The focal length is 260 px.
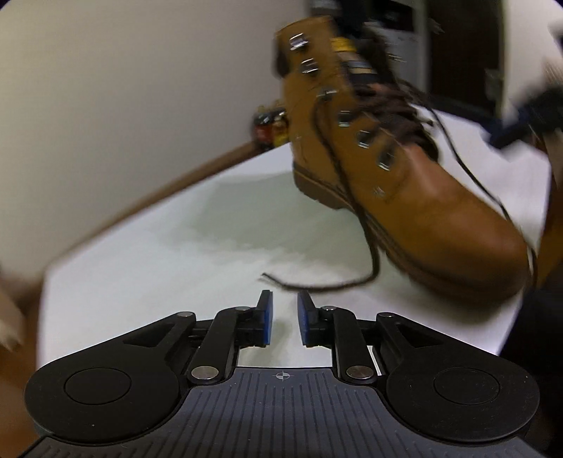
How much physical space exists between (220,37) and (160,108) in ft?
2.00

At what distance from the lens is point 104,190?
4.484 feet

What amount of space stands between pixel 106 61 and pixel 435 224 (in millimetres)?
1654

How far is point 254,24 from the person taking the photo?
55.94 inches

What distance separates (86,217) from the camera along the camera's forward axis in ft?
4.42

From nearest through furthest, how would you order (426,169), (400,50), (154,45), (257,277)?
1. (426,169)
2. (257,277)
3. (154,45)
4. (400,50)

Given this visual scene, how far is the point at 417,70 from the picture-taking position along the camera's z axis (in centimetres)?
236.9

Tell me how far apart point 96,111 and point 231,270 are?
1.51 meters

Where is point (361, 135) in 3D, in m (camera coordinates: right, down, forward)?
(0.054, -0.063, 0.163)

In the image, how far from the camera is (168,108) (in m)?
1.40

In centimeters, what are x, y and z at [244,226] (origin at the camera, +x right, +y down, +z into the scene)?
(-3.9, -0.4, 27.4)

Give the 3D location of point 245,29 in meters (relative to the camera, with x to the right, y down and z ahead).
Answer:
(-0.245, -1.368, 1.407)

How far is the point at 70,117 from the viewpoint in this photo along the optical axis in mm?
1012

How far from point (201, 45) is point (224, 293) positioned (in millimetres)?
1689

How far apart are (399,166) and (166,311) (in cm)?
21.1

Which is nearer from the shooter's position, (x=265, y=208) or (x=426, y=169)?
(x=426, y=169)

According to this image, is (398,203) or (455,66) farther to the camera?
(455,66)

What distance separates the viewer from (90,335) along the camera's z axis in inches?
7.28

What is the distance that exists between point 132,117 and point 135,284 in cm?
147.5

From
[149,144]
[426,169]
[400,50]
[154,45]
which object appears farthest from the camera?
[400,50]

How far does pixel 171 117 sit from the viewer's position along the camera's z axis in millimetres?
1448

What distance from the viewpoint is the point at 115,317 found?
20.1cm

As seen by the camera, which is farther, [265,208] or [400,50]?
[400,50]
